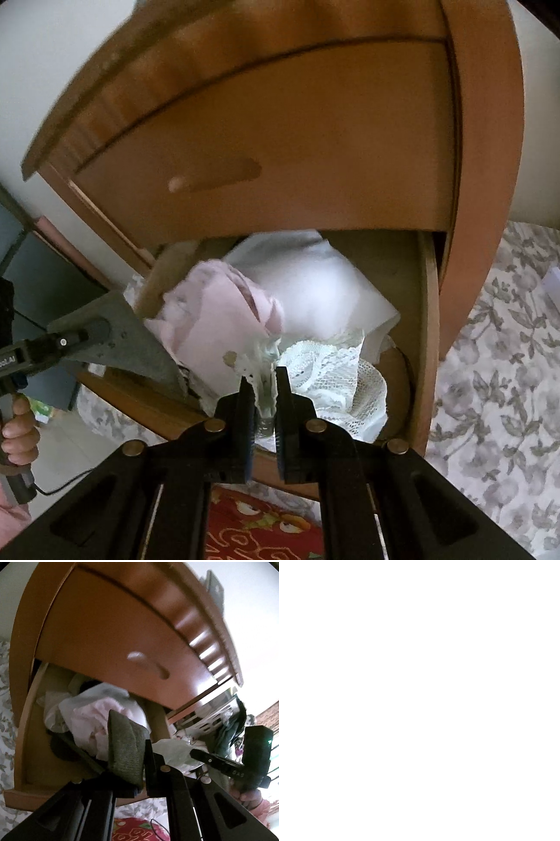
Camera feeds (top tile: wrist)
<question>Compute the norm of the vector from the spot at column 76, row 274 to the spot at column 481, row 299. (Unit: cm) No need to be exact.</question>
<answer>Straight line: 184 cm.</answer>
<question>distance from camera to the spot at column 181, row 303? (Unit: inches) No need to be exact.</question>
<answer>About 10 in.</answer>
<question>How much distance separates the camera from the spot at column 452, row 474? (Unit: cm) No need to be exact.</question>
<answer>24 cm from the camera.</answer>
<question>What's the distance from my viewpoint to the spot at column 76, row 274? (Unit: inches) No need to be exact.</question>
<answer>About 50 in.</answer>
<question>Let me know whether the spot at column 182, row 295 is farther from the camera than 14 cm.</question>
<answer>yes</answer>
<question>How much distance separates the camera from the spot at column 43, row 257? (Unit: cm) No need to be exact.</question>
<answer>105 cm from the camera.</answer>
